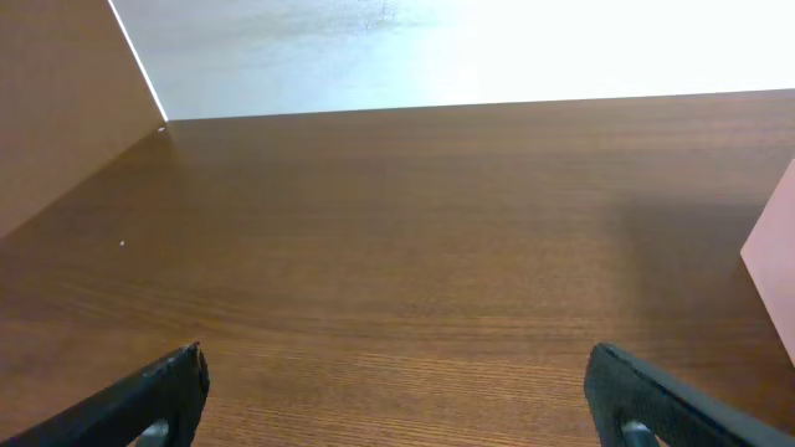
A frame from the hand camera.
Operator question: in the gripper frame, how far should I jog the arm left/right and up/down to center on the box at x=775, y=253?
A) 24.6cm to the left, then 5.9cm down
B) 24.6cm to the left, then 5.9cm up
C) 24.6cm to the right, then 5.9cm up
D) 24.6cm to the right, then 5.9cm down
D
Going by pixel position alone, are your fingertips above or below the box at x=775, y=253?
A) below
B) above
A
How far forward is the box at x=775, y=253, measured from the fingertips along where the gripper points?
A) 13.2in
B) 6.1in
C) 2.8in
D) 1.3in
B
